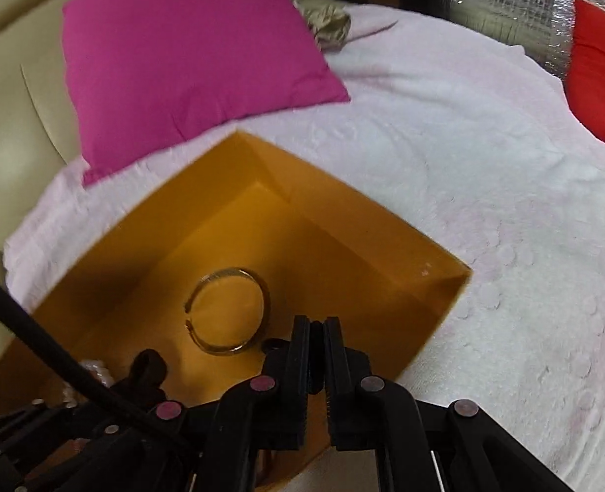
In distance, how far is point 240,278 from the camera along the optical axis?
21.2 cm

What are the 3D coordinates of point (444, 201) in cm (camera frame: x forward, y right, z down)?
(24.4, 12.4, -3.9)

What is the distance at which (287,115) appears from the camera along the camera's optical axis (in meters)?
0.366

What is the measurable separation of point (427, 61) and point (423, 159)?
0.755ft

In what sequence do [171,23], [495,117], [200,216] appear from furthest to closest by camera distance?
[495,117]
[171,23]
[200,216]

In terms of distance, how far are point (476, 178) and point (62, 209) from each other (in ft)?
1.687

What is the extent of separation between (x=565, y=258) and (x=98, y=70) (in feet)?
1.818

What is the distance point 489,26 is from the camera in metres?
0.559

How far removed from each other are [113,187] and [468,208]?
0.399 m

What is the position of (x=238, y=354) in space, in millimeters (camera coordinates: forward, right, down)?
(181, -41, 69)

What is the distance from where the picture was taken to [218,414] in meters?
0.063

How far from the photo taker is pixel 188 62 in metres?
0.303

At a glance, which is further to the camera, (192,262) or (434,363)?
(192,262)

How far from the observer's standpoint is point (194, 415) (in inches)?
2.72

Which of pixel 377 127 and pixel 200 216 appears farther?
pixel 377 127

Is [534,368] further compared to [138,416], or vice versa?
[534,368]

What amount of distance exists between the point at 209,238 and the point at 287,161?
0.093 m

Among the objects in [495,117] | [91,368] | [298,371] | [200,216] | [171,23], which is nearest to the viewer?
[298,371]

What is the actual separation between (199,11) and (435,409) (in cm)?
45.9

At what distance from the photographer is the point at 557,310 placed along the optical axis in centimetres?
16.7

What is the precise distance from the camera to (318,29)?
380mm

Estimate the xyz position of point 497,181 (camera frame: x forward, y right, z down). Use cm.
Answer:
(25.6, 19.7, -6.5)

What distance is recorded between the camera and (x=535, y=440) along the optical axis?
4.71 inches
